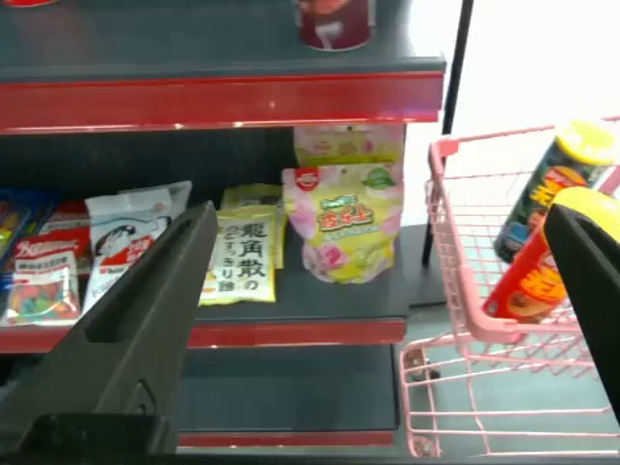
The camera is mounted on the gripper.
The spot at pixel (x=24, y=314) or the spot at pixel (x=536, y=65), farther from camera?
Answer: Probably the spot at pixel (x=536, y=65).
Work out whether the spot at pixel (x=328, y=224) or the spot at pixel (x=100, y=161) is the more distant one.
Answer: the spot at pixel (x=100, y=161)
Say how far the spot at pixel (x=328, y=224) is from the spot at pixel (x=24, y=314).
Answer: Around 19.6 inches, point to point.
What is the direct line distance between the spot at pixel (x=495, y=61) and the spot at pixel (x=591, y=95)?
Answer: roughly 20.3 inches
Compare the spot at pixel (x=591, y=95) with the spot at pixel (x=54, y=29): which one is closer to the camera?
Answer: It looks like the spot at pixel (x=54, y=29) is nearer.
